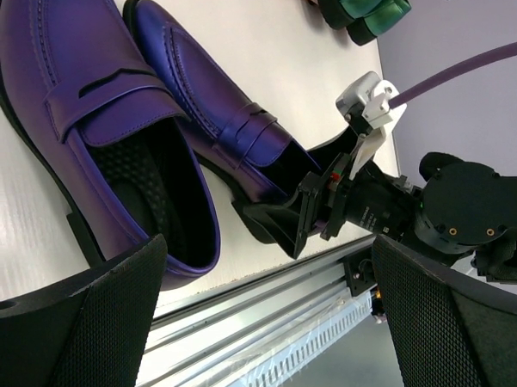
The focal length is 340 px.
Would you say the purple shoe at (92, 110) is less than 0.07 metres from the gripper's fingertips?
No

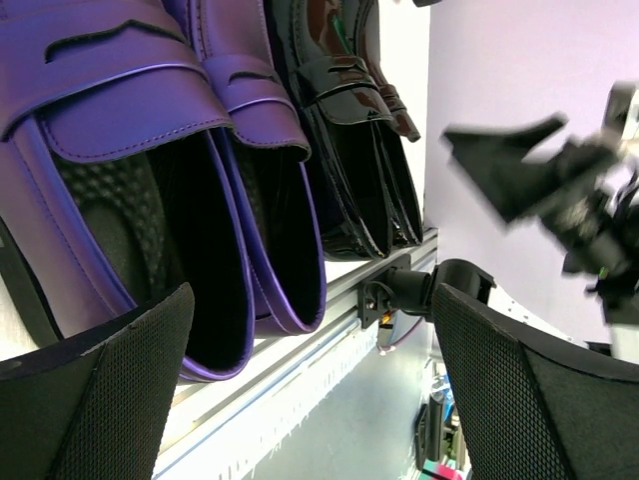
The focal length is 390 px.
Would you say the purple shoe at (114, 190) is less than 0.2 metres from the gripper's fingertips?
Yes

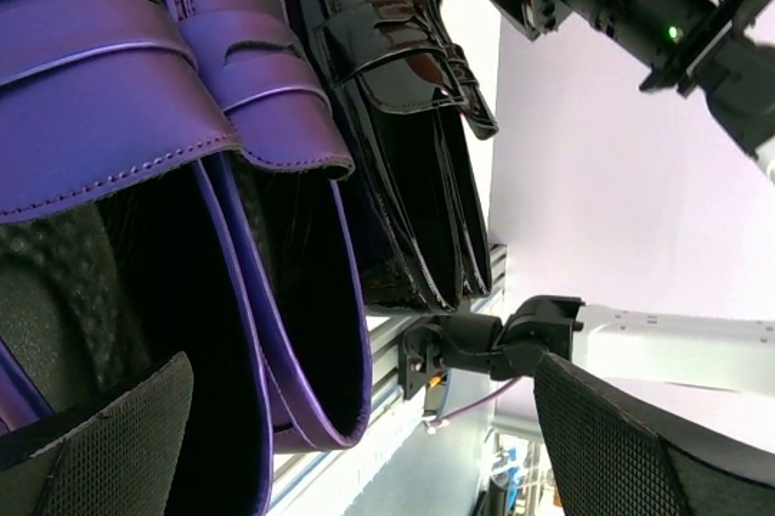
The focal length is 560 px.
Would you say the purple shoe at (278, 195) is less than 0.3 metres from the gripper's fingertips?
Yes

